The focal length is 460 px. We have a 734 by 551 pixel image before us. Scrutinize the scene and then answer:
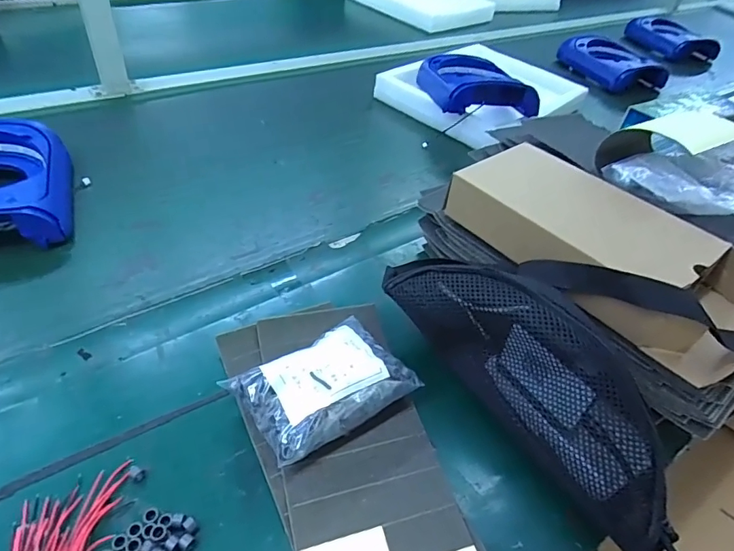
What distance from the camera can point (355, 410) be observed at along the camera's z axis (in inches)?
14.35

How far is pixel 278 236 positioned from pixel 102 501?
33.6 cm

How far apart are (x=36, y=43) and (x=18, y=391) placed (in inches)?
38.01

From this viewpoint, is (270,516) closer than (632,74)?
Yes

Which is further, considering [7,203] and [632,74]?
[632,74]

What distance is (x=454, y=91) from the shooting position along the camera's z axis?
738mm

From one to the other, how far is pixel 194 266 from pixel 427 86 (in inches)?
20.92

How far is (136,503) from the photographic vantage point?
1.106 feet

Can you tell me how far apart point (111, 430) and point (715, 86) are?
4.657 ft

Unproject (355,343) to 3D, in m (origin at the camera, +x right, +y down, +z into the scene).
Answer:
(-0.010, 0.058, 0.393)

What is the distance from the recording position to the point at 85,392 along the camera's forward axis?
39.4 centimetres

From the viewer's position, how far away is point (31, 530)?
0.315 metres

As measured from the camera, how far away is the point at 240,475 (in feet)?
1.180

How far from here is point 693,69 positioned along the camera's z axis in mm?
1218

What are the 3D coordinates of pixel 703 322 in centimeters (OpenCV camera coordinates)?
(26.6, 3.7, 36.6)

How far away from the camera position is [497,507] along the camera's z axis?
1.173 ft

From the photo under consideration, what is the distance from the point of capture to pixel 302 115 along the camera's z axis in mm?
868

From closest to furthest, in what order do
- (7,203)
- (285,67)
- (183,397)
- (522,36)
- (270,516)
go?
(270,516) → (183,397) → (7,203) → (285,67) → (522,36)

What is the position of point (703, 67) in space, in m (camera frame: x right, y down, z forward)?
(0.868, -0.535, 1.191)

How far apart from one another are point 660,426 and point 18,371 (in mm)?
570

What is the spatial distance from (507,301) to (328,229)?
287mm

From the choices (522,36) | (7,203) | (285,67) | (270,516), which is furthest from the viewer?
(522,36)

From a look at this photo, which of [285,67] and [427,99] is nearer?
[427,99]
